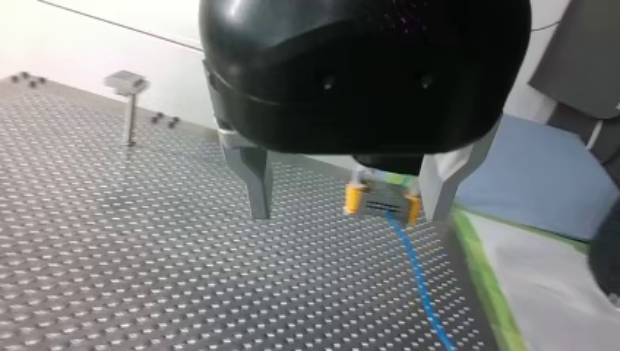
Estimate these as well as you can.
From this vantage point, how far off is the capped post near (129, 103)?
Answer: 65 cm
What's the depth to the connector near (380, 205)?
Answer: 39 cm
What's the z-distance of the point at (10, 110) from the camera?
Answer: 67 cm
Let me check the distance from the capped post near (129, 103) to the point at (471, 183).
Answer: 74 cm
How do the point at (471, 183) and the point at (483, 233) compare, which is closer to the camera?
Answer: The point at (483, 233)
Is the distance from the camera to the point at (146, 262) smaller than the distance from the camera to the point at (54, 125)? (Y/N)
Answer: Y
